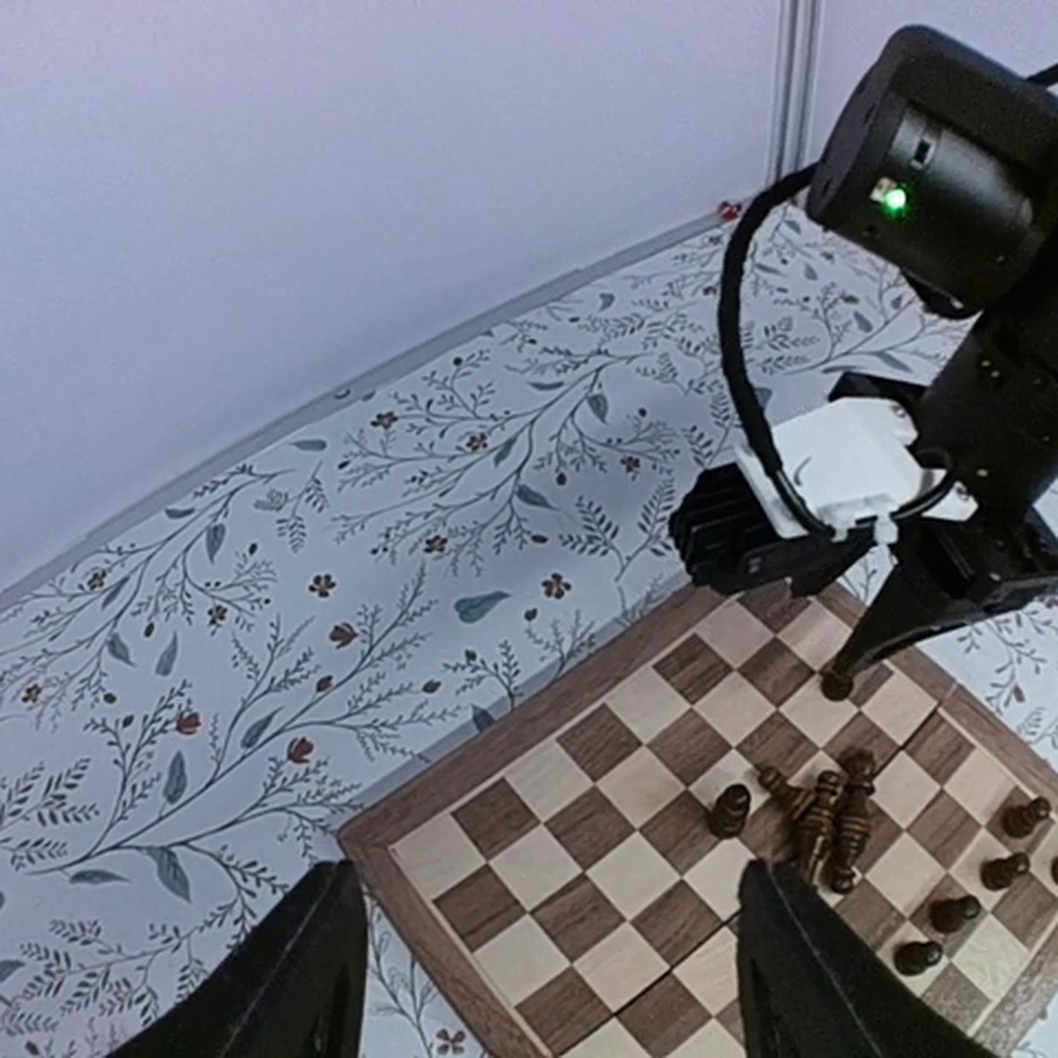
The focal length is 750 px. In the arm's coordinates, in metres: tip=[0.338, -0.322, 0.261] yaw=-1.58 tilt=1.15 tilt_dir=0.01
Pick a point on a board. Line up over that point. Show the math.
Board: at (578, 818)
Where the gripper would land: (572, 1004)
Offset right in the image ≈ 0.003 m
Offset up in the image ≈ 0.085 m
Image right, in the arm's axes = (cos(yaw), sin(yaw)) = (cos(-1.58), sin(-1.58)) = (-0.009, -1.000)
Image up, in the arm's axes = (-sin(yaw), cos(yaw)) = (1.000, -0.009)
Move = offset right × image right + offset up × image up = 0.003 × (-0.009, -1.000) + 0.085 × (1.000, -0.009) = (0.085, -0.004) m
Goal = tip + move = (0.338, -0.322) + (0.085, -0.004) = (0.423, -0.326) m
Distance to move = √(0.085² + (-0.004)²) = 0.085 m
Lined up to begin with (within 0.02 m)? 0.085 ≥ 0.02, so no
